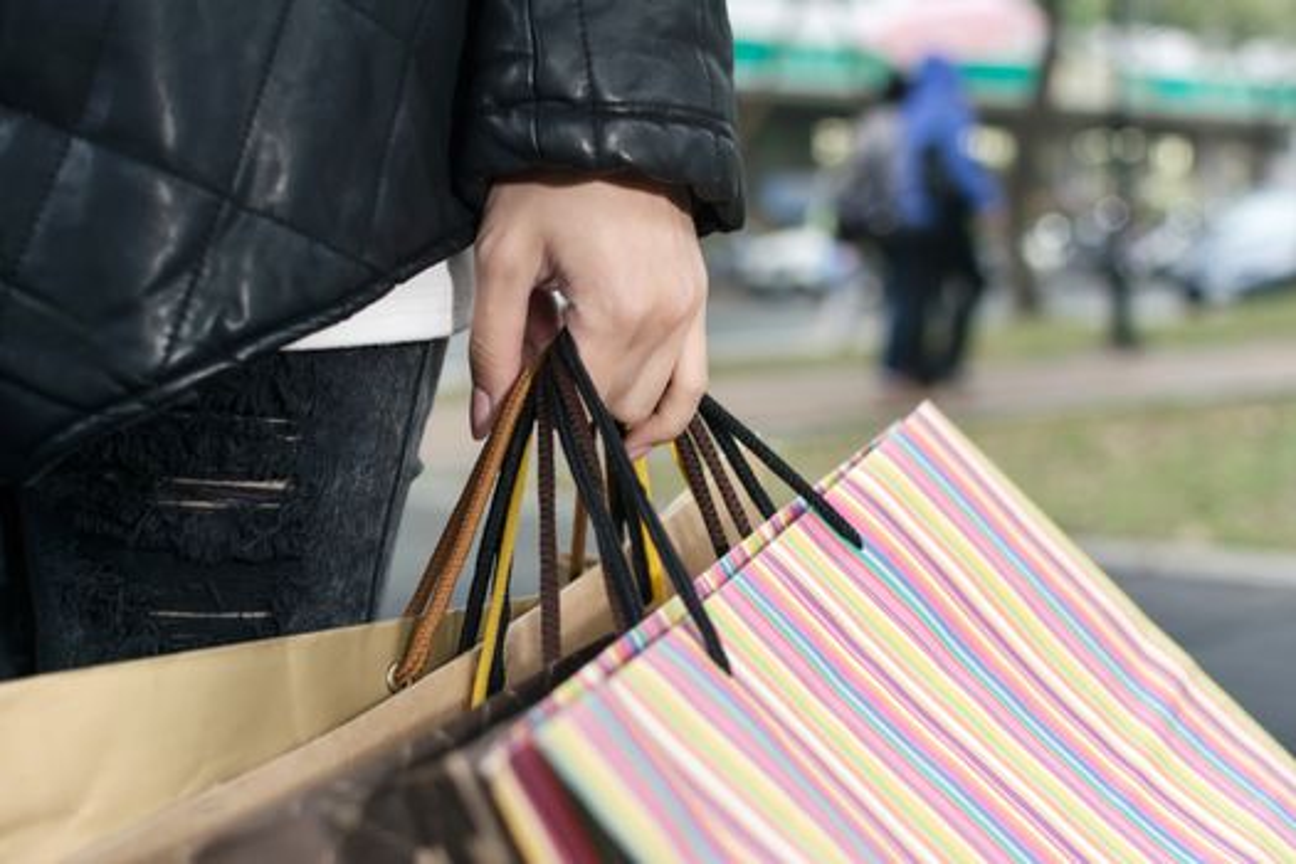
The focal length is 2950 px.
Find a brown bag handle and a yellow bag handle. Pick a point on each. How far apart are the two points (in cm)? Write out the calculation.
Brown bag handle: at (457, 539), depth ≈ 156.1 cm
Yellow bag handle: at (499, 588), depth ≈ 149.6 cm
Difference in the image plane ≈ 3.4 cm
Depth difference = 156.1 − 149.6 = 6.5 cm
Straight-line distance = √(difference in the image plane² + depth difference²) = √(3.4² + 6.5²) = 7.3 cm
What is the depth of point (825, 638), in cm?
148.1
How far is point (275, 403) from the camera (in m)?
1.590
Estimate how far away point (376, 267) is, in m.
1.576
